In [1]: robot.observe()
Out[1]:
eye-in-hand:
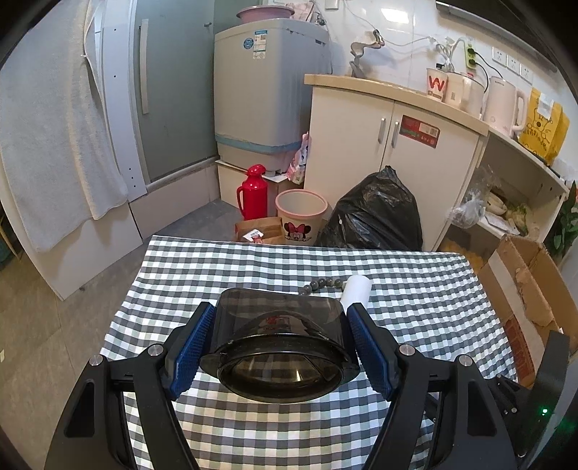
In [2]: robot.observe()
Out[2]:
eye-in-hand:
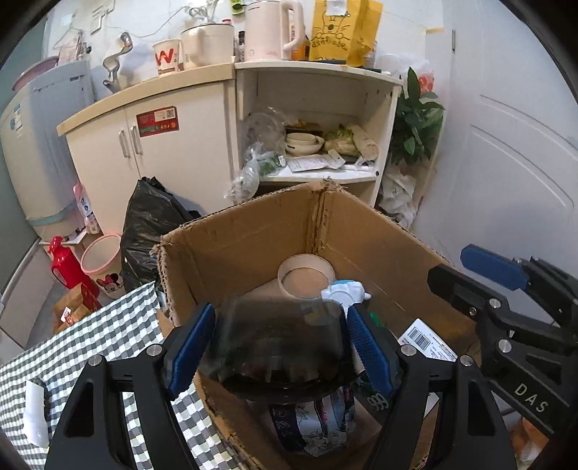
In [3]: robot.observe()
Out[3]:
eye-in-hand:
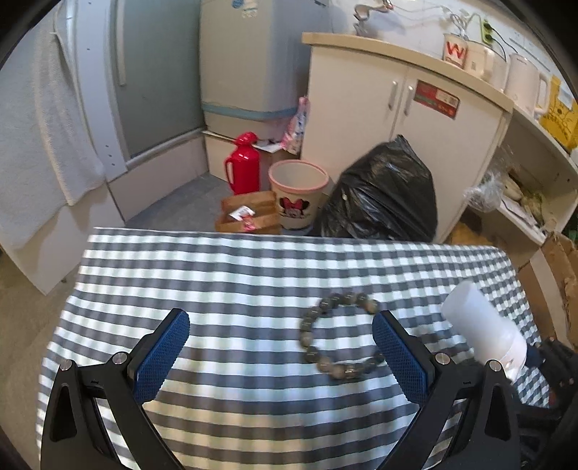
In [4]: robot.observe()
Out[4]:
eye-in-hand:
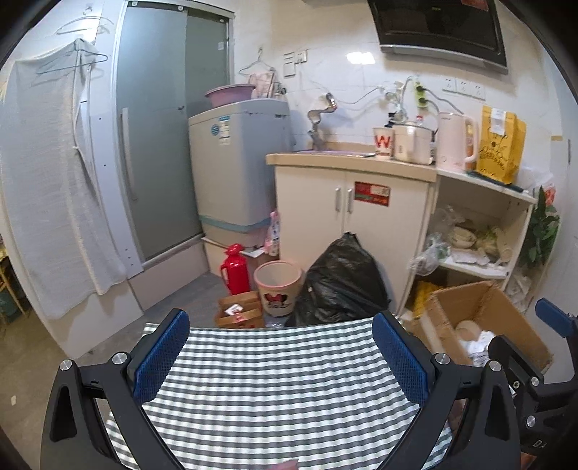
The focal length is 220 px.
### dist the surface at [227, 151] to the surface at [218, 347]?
35.5 inches

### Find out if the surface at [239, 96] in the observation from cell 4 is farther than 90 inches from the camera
No

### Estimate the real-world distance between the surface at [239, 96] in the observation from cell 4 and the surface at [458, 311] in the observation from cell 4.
54.6 inches

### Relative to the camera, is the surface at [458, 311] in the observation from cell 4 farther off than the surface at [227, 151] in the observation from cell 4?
No

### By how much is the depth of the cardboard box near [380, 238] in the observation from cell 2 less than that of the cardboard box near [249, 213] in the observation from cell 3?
16.0 inches

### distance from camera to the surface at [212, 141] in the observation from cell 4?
39.8 inches

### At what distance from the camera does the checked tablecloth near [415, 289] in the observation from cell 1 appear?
11.3 inches

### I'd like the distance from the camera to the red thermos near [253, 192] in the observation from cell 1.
38.1 inches

